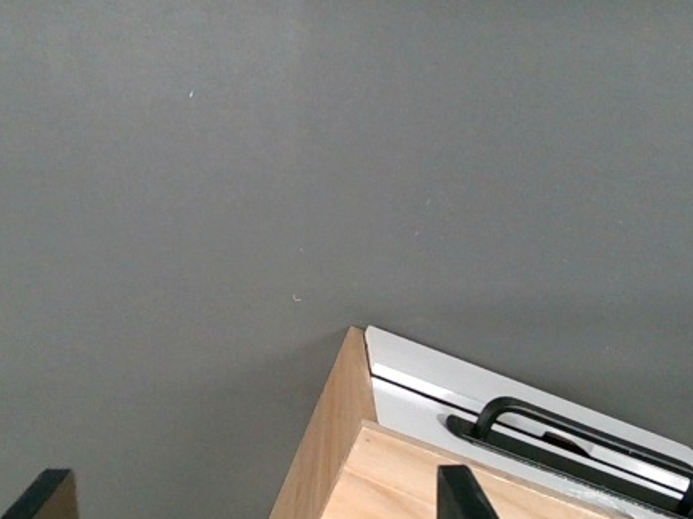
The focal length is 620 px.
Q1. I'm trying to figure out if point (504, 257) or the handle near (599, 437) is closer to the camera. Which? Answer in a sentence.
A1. The handle near (599, 437) is in front.

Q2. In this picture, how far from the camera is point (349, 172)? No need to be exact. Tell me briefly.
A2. Estimated at 55 cm.

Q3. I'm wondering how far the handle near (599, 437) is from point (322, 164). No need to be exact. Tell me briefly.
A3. 30 cm or so.

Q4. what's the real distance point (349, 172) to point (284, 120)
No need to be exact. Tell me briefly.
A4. Roughly 7 cm in a straight line.

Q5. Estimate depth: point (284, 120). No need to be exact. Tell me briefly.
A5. 54 cm or so.

